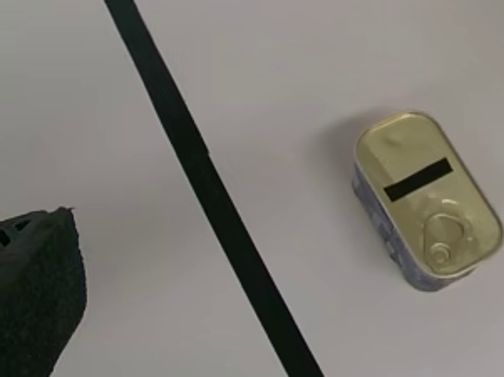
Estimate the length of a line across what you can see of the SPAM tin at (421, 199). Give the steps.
Actual size ≈ 10.3 cm
Edges: (374, 124), (467, 273)
Size in pixels = √((467 − 374)² + (273 − 124)²) = 176 px
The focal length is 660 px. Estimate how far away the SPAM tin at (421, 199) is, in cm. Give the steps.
Depth = focal length × actual size / size in pixels = 660 × 10.3 / 176 = 38.6 cm
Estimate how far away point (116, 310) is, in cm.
38.3
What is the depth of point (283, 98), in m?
0.448
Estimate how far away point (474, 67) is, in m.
0.472
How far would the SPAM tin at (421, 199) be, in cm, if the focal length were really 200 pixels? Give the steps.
Depth = focal length × actual size / size in pixels = 200 × 10.3 / 176 = 11.7 cm
